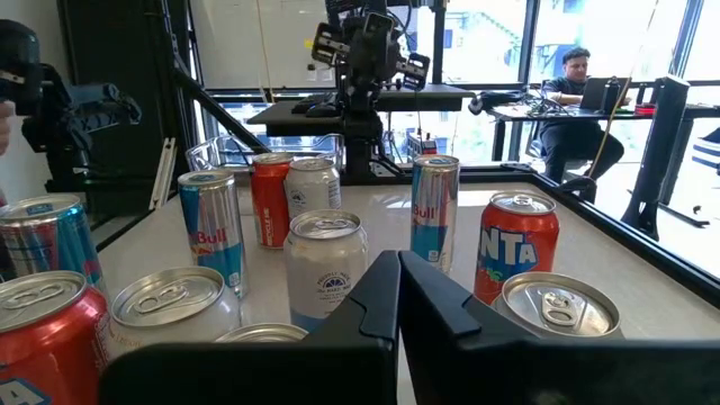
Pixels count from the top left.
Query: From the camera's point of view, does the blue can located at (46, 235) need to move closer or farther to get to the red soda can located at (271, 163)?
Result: farther
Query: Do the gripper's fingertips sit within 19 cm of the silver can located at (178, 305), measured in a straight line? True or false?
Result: true
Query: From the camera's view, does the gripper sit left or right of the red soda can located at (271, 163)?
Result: right
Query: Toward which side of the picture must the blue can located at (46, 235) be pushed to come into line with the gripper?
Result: right
